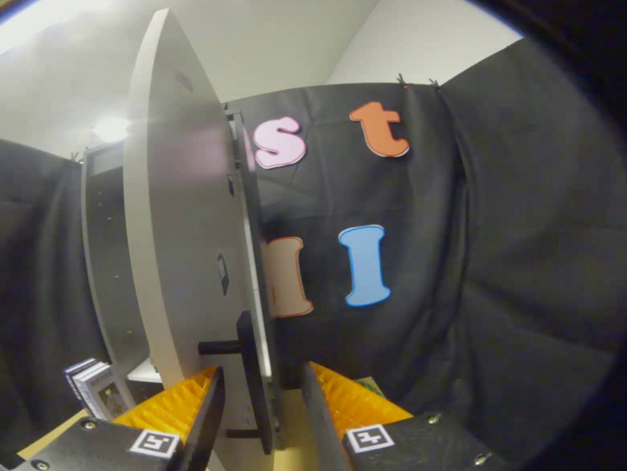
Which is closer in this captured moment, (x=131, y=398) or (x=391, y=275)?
(x=131, y=398)

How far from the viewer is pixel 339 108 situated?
863mm

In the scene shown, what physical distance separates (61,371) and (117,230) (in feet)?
2.509

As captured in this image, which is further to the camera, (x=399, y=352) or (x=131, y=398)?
(x=399, y=352)

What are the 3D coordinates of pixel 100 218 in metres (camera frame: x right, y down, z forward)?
(-0.467, -0.061, 0.448)

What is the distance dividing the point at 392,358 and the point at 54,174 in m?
1.643

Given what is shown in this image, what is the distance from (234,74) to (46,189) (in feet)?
4.737

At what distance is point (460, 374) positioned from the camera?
76.0 centimetres

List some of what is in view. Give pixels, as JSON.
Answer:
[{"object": "shoe cabinet door", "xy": [177, 229]}]

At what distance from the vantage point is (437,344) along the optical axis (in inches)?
32.33

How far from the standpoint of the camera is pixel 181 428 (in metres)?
0.062

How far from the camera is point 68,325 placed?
64.3cm

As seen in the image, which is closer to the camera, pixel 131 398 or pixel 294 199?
pixel 131 398

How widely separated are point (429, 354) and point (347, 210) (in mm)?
669

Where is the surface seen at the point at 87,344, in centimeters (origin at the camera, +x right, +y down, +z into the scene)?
(-92.8, 50.4, 69.9)

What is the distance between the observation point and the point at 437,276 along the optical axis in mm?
807

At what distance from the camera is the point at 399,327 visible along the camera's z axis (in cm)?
82.4

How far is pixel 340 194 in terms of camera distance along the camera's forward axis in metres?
0.847
